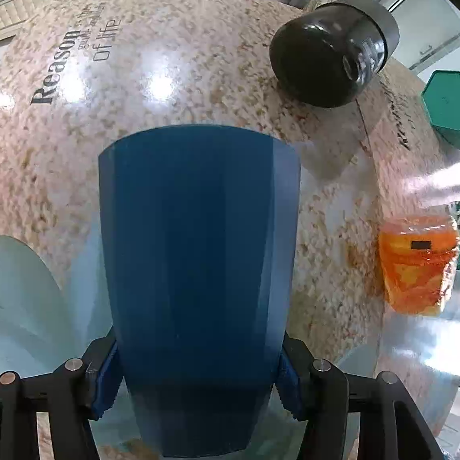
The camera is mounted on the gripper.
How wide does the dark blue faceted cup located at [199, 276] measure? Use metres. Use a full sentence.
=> A grasp on the dark blue faceted cup located at [199, 276] requires a jaw opening of about 0.057 metres.
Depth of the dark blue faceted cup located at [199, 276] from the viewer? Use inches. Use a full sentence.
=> The distance between the lens and the dark blue faceted cup located at [199, 276] is 2.4 inches.
